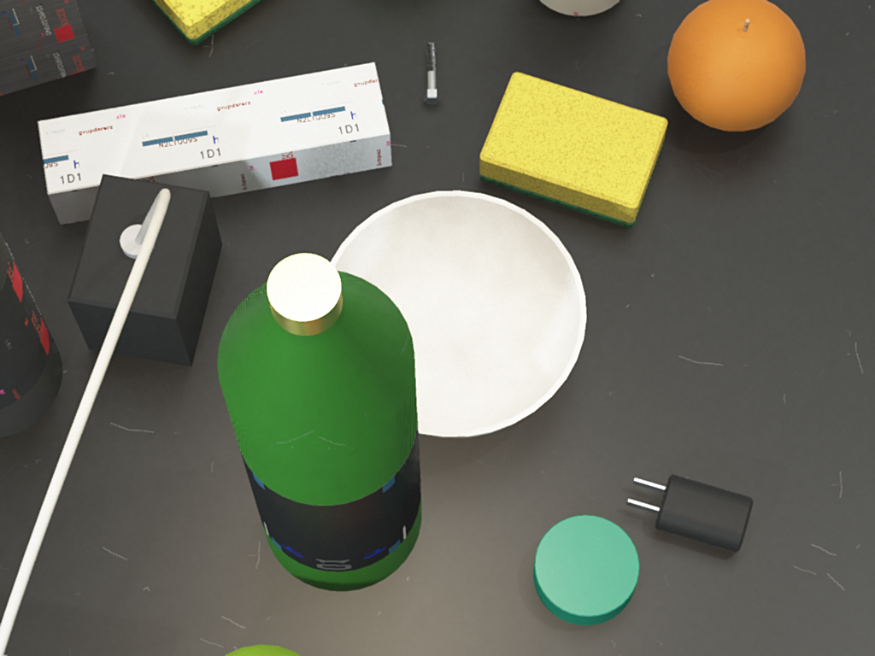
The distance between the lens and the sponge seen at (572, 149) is 45.0 in.
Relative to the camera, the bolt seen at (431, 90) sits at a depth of 46.5 in.
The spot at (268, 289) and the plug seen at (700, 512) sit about 14.1 in from each other.
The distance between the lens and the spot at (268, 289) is 31.6 in.
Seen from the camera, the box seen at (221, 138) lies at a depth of 44.6 in.
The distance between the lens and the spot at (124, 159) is 44.4 in.
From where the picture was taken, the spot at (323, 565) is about 40.4 in away.
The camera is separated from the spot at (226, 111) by 44.9 in.
